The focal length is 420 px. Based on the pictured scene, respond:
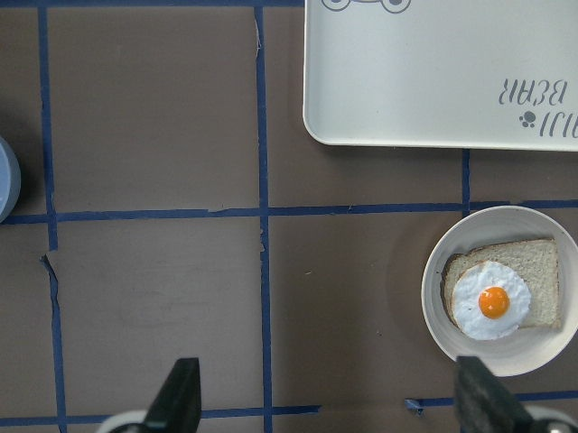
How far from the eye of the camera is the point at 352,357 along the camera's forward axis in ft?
1.636

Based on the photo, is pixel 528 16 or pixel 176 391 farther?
pixel 528 16

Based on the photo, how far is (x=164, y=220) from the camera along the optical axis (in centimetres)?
47.9

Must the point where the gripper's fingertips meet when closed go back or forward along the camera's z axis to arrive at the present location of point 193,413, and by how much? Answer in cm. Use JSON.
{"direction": "back", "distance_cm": 2.3}

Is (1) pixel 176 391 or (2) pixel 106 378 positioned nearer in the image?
(1) pixel 176 391

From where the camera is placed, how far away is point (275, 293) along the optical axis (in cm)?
49.0

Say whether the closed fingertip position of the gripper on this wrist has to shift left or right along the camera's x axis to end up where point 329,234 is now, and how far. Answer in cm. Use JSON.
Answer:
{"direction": "right", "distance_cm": 3.2}

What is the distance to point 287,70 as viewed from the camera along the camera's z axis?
1.569 feet

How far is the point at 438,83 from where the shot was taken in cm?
48.7

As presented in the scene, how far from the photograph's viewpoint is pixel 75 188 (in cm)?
47.2

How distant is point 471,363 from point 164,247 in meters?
0.401

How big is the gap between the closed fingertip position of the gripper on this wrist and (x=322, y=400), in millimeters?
376

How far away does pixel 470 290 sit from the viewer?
47.7 cm

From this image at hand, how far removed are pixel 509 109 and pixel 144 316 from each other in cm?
49.1

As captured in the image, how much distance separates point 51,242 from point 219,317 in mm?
208

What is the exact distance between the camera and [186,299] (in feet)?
1.592

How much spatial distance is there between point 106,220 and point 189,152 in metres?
0.122

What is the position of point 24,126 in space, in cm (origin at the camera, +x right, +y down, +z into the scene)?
(-29.8, -10.2, 46.6)

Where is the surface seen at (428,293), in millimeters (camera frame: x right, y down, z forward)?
(158, 87, 483)

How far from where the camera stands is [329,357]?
1.632ft

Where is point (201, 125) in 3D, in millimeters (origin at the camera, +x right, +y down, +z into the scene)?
(-102, -105, 476)

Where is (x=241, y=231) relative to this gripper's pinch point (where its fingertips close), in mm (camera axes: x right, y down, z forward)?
(-70, -42, 325)

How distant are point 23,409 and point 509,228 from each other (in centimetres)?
60.5

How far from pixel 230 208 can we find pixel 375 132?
0.621ft
